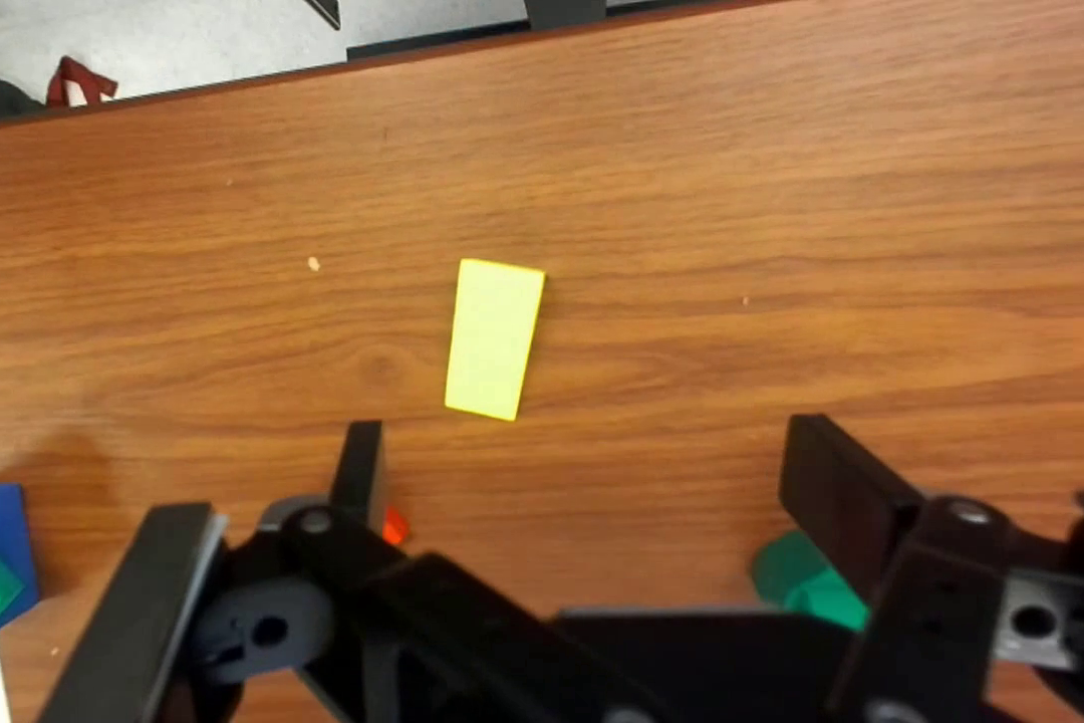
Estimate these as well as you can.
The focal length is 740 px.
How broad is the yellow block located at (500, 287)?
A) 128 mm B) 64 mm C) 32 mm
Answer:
C)
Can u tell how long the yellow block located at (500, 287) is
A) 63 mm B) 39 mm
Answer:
A)
